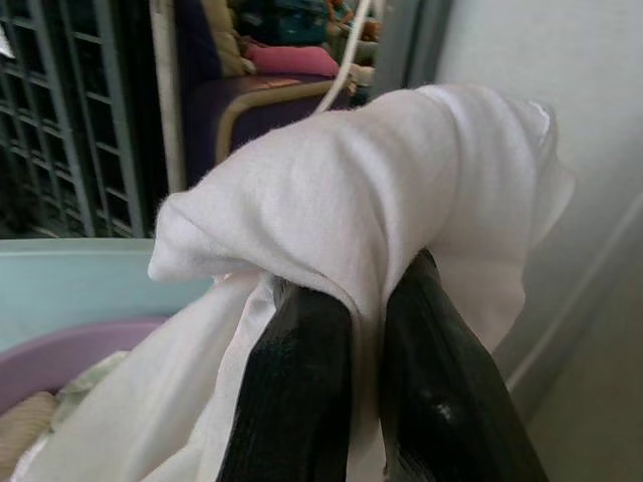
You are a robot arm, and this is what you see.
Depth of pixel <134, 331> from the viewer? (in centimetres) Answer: approximately 37.5 cm
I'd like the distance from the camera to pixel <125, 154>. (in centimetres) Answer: approximately 101.9 cm
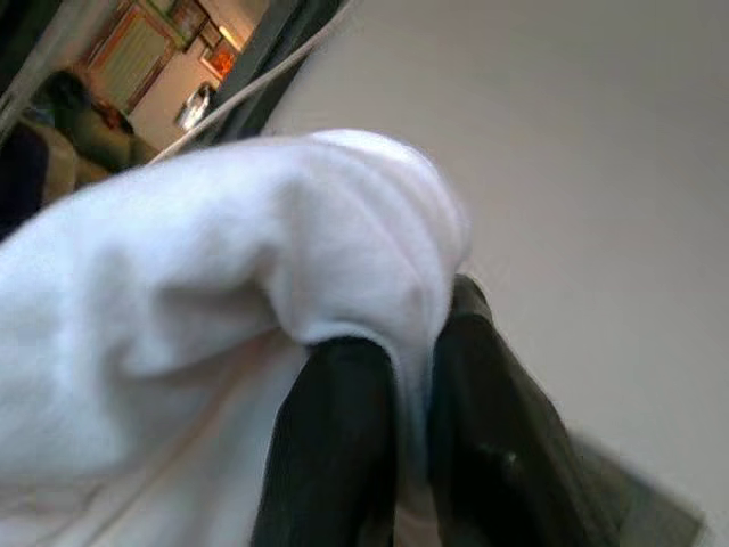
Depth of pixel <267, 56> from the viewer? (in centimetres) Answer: approximately 81.8 cm
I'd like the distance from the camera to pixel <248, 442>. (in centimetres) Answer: approximately 9.0 cm
